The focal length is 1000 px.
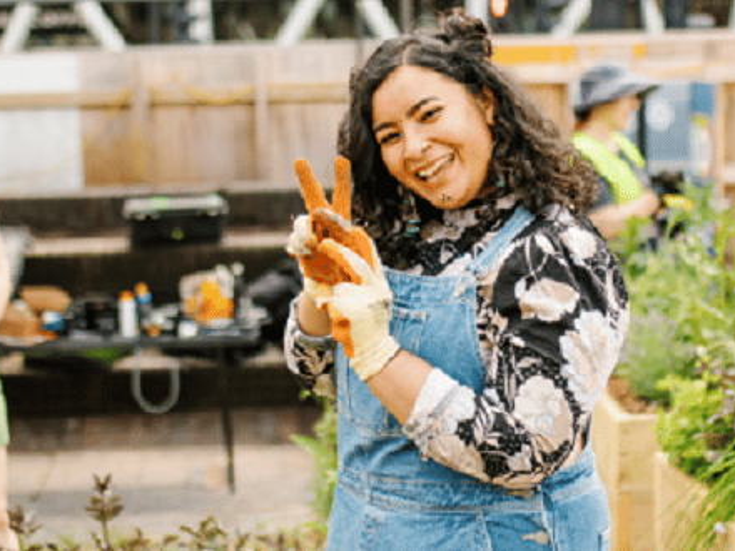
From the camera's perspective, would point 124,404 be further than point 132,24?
No

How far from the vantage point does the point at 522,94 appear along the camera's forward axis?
4.96ft

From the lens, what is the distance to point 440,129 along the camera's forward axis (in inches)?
56.3

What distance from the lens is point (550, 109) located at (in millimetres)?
6869

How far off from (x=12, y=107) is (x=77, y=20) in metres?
3.76

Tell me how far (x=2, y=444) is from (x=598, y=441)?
1876 millimetres

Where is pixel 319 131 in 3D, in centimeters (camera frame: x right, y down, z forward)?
(-35, -107, 741)

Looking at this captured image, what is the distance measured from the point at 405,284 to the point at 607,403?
1937 millimetres

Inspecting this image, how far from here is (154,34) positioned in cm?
983

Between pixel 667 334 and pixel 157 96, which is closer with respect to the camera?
pixel 667 334

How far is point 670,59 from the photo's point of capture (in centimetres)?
726

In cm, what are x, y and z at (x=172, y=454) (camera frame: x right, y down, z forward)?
(-102, 94, 533)

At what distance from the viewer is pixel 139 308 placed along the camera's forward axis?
497 cm

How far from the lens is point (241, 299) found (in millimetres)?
5139

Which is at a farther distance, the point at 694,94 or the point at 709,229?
the point at 694,94

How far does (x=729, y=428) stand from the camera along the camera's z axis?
2376mm

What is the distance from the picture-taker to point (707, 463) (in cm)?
243

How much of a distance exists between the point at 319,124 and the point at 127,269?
1.82m

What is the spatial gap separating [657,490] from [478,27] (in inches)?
63.5

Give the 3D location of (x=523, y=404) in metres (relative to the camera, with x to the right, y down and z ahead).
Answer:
(0.20, 0.17, 1.29)

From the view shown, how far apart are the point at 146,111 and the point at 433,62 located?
636 centimetres

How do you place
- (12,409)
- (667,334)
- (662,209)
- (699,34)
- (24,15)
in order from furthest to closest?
(24,15), (699,34), (12,409), (662,209), (667,334)

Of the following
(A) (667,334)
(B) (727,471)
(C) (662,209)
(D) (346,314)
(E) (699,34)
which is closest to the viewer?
(D) (346,314)
